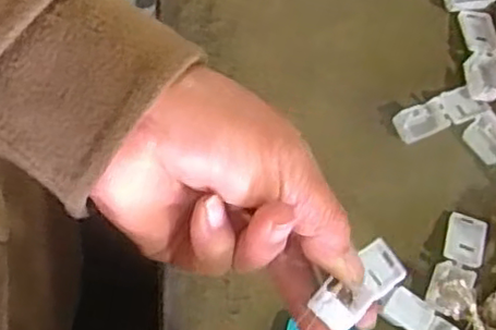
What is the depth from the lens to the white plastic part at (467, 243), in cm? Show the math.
Opposite edges: (470, 216), (461, 265)
True size across the line of sight ≈ 2.6 cm
Size in the image = √((470 - 461)² + (265 - 216)²) = 50 px
Focal length ≈ 680 px
Depth = focal length × true size / size in the image = 680 × 2.6 / 50 = 35.4 cm
